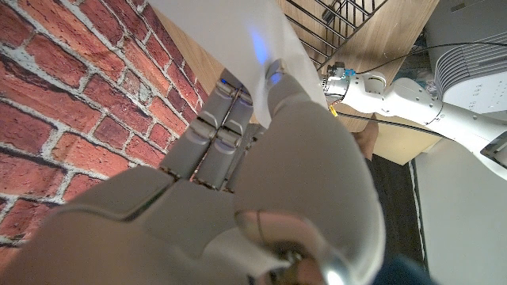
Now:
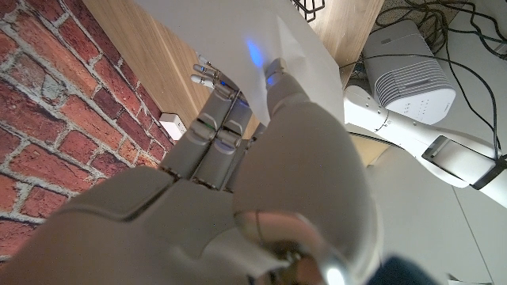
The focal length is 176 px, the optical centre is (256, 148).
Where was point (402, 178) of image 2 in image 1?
[463, 169]
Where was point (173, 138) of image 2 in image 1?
hidden
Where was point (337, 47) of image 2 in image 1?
[387, 37]
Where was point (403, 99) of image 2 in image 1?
[473, 80]
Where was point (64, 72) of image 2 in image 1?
[150, 79]
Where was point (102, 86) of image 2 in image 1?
[172, 86]
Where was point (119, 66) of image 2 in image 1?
[182, 67]
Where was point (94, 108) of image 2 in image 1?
[168, 105]
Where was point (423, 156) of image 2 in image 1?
[482, 152]
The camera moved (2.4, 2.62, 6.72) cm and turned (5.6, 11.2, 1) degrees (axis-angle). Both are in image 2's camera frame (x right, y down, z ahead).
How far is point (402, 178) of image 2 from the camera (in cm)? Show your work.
Match in image 1: (463, 169)
Lens distortion: small
Without the rotation = (463, 169) rotated by (-5.6, -11.2, -1) degrees = (398, 179)
Shift in x = 398 - 402 = -4 px, too small to triangulate
Depth by eye ≈ 150.6 cm
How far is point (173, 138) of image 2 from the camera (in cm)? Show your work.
Match in image 1: hidden, so can't triangulate
Depth by eye ≈ 86.0 cm
